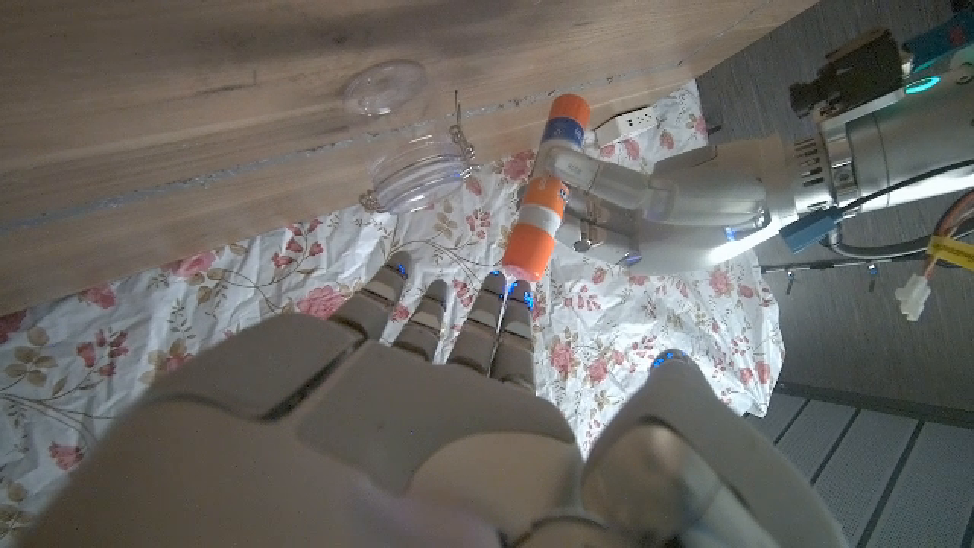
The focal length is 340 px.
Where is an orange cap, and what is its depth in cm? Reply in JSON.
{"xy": [528, 250], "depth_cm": 16.8}
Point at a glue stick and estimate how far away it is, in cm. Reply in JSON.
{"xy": [545, 197], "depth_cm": 18.0}
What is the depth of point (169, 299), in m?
0.483
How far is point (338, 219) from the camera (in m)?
0.580
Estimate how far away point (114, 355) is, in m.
0.461
